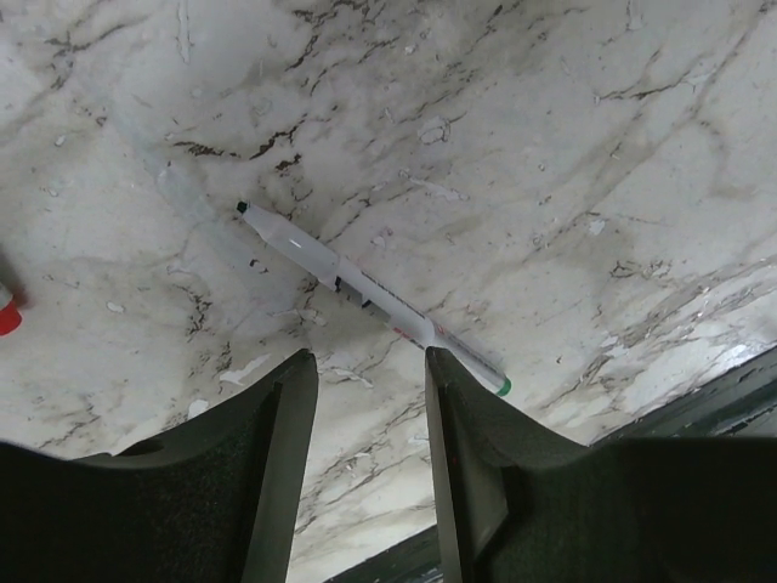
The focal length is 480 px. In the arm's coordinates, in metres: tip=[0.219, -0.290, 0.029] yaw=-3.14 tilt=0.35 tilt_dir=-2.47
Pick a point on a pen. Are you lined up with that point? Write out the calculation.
Pen: at (335, 272)
Where the gripper would land: (358, 325)
Offset right in the picture ≈ -0.007 m
Offset up in the picture ≈ 0.027 m
Picture right, in the arm's axes = (cos(yaw), sin(yaw)) = (cos(-3.14), sin(-3.14)) = (-1.000, -0.002)
Picture up, in the arm's axes = (-sin(yaw), cos(yaw)) = (0.002, -1.000)
Move = offset right * picture right + offset up * picture up = -0.007 * (-1.000, -0.002) + 0.027 * (0.002, -1.000) = (0.007, -0.027) m
New position = tip + move = (0.219, -0.290) + (0.007, -0.027) = (0.226, -0.317) m
Distance to move = sqrt(0.007^2 + (-0.027)^2) = 0.028 m
Lined up (within 0.02 m)? 0.028 >= 0.02, so no
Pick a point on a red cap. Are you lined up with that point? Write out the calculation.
Red cap: at (9, 315)
Where the gripper would land: (358, 325)
Offset right in the picture ≈ -0.089 m
Offset up in the picture ≈ 0.031 m
Picture right, in the arm's axes = (cos(yaw), sin(yaw)) = (cos(-3.14), sin(-3.14)) = (-1.000, -0.002)
Picture up, in the arm's axes = (-sin(yaw), cos(yaw)) = (0.002, -1.000)
Move = offset right * picture right + offset up * picture up = -0.089 * (-1.000, -0.002) + 0.031 * (0.002, -1.000) = (0.089, -0.031) m
New position = tip + move = (0.219, -0.290) + (0.089, -0.031) = (0.308, -0.321) m
Distance to move = sqrt(0.089^2 + (-0.031)^2) = 0.094 m
Lined up (within 0.02 m)? 0.094 >= 0.02, so no
